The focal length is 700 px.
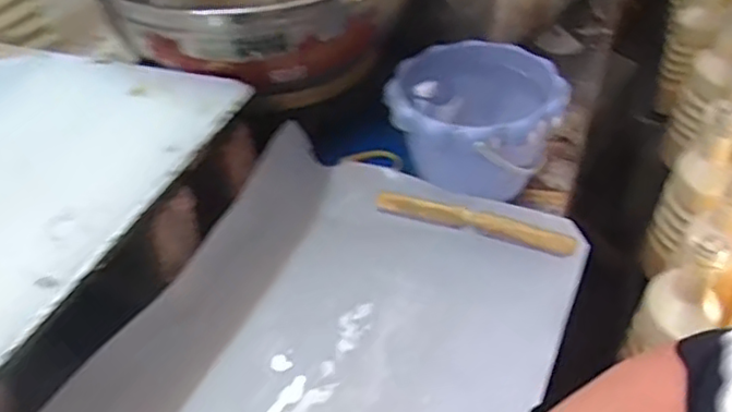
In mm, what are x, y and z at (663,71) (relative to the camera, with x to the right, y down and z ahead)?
(508, -230, 1180)

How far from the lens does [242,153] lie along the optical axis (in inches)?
24.03

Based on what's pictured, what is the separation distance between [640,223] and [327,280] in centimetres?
89.1

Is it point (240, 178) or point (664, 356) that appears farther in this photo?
point (240, 178)

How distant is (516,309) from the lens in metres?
0.58

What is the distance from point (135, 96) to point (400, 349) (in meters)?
0.31

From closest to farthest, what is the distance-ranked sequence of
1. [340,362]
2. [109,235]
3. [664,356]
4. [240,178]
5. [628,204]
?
[664,356]
[109,235]
[340,362]
[240,178]
[628,204]

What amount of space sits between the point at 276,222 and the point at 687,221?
1.631ft

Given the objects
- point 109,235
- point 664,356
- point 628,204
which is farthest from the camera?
point 628,204

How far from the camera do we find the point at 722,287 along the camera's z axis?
0.83 meters

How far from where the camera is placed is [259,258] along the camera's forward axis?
0.64m

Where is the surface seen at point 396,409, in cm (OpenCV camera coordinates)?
(2.3, 15.0, 51.8)

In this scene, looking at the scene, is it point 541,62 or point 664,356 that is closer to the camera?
point 664,356

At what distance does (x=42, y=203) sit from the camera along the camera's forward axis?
53.3 centimetres

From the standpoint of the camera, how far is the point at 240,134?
23.52 inches

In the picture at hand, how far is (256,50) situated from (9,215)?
23.4 centimetres

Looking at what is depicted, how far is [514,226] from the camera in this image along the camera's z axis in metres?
0.63

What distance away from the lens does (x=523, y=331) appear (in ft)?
1.83

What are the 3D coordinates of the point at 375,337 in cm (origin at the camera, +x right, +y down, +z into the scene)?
(0.8, 10.4, 55.8)

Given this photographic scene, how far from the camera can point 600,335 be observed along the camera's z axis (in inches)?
37.61

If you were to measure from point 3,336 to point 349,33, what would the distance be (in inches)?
14.67

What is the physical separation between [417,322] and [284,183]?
0.20 metres

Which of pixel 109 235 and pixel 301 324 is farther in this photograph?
pixel 301 324
